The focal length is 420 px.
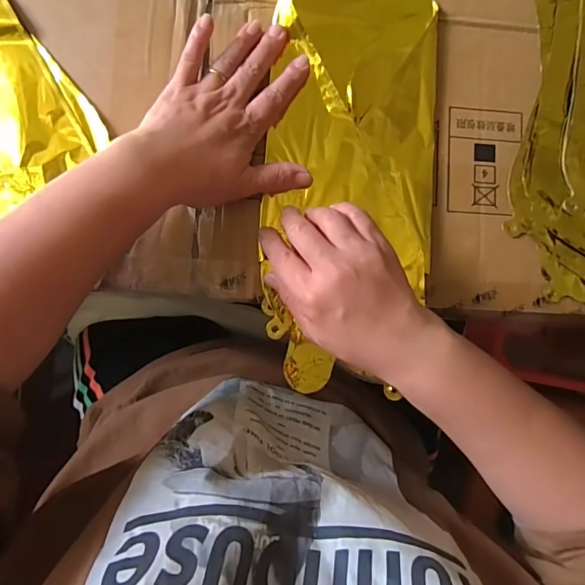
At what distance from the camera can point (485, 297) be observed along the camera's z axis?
1.146ft

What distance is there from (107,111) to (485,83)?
1.020ft

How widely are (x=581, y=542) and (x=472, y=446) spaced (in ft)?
0.266

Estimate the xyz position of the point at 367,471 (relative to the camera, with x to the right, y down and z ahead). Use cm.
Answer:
(6.3, 14.5, 36.9)

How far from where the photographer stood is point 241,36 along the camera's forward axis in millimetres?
315

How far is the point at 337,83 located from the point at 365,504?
0.305 metres

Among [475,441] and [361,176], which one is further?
[361,176]

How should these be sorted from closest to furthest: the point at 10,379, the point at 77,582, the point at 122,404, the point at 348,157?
1. the point at 77,582
2. the point at 10,379
3. the point at 348,157
4. the point at 122,404

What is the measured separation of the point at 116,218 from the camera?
259mm

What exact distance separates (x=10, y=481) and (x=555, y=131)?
0.466m

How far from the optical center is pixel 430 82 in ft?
1.103

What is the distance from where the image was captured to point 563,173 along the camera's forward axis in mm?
349

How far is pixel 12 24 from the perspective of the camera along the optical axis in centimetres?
30.3

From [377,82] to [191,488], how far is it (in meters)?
0.319

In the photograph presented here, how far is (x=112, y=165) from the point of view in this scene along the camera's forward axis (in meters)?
0.256

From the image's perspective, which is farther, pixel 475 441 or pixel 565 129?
pixel 565 129

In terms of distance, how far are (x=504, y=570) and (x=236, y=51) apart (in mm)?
400

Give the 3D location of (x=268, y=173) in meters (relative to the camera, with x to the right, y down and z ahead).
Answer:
(-0.018, -0.093, 0.314)

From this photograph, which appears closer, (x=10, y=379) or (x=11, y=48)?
(x=10, y=379)

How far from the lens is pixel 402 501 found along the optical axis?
0.334 metres

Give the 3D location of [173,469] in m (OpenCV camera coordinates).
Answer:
(-0.069, 0.101, 0.263)

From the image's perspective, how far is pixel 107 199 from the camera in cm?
25.4

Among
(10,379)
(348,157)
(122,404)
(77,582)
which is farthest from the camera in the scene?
(122,404)
